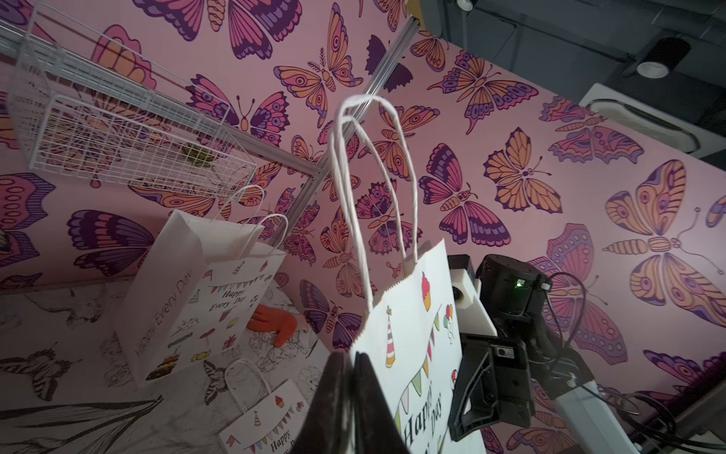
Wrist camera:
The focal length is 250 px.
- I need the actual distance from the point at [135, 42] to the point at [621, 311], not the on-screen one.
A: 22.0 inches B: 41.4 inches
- B
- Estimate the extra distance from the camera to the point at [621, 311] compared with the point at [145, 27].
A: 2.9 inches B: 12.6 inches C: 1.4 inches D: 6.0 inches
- D
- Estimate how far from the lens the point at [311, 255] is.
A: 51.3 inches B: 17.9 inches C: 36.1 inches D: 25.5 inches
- C
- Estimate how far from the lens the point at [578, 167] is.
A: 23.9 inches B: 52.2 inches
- A
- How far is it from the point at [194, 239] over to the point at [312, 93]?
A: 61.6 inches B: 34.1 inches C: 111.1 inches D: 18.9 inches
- D
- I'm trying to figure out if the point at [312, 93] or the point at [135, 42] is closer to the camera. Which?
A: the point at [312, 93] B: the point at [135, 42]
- B
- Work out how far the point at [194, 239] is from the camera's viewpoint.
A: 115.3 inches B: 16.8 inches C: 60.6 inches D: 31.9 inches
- B
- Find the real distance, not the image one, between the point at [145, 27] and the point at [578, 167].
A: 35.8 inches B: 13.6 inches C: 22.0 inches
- A
